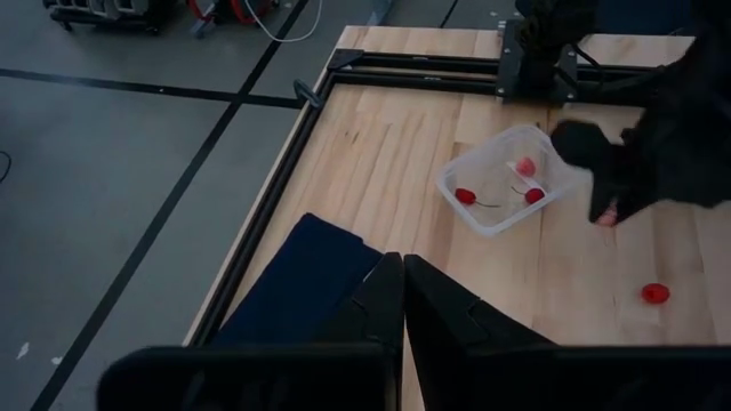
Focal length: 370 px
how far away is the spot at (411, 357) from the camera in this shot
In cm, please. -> 44.4cm
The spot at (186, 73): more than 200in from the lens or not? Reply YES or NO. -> NO
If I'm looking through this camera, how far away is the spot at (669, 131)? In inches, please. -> 12.9in
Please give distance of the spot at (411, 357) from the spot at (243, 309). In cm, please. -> 22.6cm
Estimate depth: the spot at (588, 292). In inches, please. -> 17.9in
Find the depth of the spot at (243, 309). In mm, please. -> 489mm
